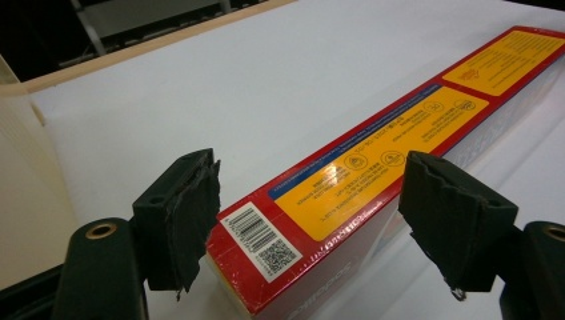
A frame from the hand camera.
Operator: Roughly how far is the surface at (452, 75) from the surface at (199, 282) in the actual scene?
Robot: Around 228 mm, point to point.
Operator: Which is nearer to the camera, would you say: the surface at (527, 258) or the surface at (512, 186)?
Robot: That's the surface at (527, 258).
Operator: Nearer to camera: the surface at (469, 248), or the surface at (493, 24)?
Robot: The surface at (469, 248).
